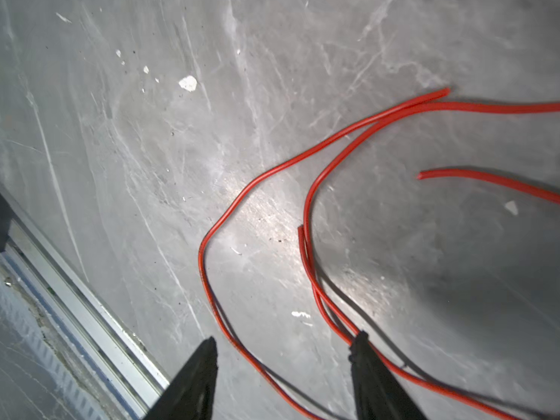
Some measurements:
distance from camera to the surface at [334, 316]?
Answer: 14.4 centimetres
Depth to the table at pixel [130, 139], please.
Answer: 18.1 centimetres
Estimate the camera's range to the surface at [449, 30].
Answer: 10.6 centimetres
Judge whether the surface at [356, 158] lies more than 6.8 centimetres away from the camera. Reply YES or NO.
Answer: YES
